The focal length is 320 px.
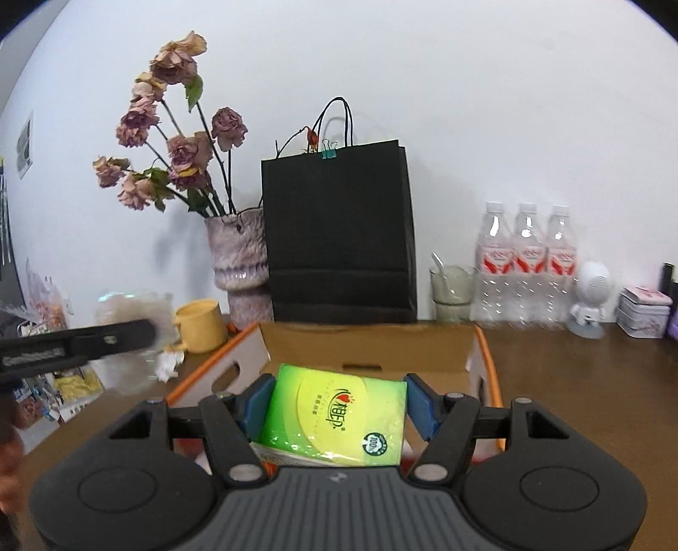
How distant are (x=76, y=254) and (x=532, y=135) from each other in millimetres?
1576

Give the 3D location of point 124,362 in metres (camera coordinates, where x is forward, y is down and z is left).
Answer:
(0.144, 0.032, 0.120)

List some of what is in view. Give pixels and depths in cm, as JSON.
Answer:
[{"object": "open box", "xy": [368, 345], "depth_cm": 44.5}, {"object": "black paper bag", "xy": [339, 237], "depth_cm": 50.5}, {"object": "green tissue pack", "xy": [334, 417], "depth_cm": 11.5}]

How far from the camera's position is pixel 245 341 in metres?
0.447

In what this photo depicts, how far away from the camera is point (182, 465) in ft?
0.174

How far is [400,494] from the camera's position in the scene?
4.9 cm

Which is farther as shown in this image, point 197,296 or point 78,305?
point 78,305

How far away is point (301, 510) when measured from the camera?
0.148ft

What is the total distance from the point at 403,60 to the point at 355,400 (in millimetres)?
601

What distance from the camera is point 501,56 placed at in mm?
383

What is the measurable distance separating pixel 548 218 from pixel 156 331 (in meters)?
0.607

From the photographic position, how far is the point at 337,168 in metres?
0.471

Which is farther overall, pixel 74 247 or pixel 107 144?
pixel 74 247

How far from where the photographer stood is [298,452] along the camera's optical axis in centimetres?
10.8

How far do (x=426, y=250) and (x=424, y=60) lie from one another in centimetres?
37.5

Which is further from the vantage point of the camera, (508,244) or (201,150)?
(508,244)

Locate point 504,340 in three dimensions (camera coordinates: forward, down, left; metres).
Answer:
(0.488, 0.063, -0.281)

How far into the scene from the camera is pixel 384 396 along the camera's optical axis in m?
0.120
